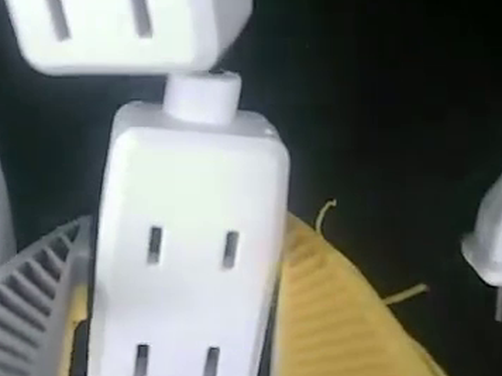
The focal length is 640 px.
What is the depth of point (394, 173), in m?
0.12
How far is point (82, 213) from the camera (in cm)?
12.3
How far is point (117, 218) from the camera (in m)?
0.10
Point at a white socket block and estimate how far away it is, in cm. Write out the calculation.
Position in the image: (195, 178)
Opposite edges: (99, 229), (281, 244)
Size in pixels = sqrt((281 - 99)^2 + (244 - 229)^2) = 183 px
True size ≈ 2.9 cm
Depth = focal length * true size / size in pixels = 640 * 2.9 / 183 = 10.1 cm
